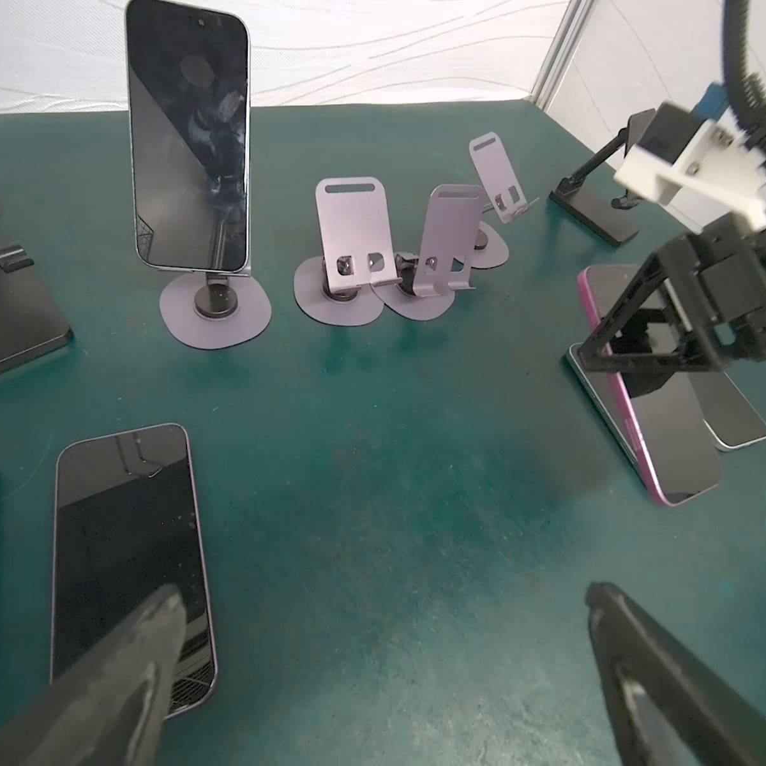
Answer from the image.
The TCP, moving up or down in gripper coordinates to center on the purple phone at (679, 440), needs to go 11.4 centimeters down.
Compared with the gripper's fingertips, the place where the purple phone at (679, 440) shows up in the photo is higher.
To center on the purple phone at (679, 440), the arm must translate right.
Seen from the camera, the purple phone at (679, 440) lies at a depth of 34.4 centimeters.
